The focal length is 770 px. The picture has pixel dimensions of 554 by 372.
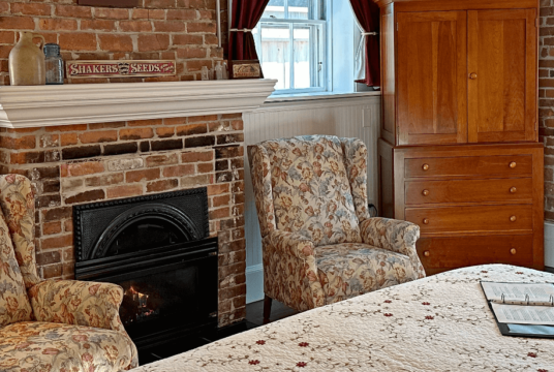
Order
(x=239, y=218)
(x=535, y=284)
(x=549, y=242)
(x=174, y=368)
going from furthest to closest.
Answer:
1. (x=549, y=242)
2. (x=239, y=218)
3. (x=535, y=284)
4. (x=174, y=368)

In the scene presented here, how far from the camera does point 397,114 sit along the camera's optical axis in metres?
5.31

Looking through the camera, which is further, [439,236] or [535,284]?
[439,236]

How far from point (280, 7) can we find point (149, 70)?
1595 millimetres

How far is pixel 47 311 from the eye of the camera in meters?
3.33

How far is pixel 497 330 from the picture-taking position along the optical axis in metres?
2.41

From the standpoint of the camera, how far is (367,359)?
222 cm

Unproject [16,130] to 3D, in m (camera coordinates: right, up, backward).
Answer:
(-1.24, 0.26, -3.71)

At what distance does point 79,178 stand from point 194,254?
0.83 metres

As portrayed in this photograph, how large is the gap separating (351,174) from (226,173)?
0.85 meters

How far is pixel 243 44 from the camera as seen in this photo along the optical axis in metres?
4.92

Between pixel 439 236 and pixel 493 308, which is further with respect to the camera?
pixel 439 236

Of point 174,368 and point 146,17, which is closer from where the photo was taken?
point 174,368

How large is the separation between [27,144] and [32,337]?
108cm

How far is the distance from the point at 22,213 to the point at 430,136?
2902 millimetres

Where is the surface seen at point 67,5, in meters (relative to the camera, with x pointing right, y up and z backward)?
(-1.05, 0.90, -3.90)

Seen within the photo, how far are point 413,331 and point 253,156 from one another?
7.67 feet

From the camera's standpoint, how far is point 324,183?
477 centimetres

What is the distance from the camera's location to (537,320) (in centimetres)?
247

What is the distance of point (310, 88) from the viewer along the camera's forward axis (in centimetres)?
578

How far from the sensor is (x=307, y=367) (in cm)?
218

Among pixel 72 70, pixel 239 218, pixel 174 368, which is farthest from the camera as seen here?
pixel 239 218

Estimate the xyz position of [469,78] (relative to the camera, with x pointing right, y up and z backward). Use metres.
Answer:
(1.32, 0.74, -5.23)
